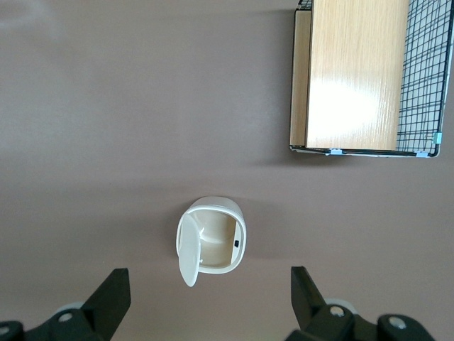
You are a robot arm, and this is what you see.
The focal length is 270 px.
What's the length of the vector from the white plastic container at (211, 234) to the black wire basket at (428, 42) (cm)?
53.2 cm
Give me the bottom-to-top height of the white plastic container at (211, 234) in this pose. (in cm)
21.8 cm
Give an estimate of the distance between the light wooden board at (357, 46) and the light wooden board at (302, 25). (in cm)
17.8 cm
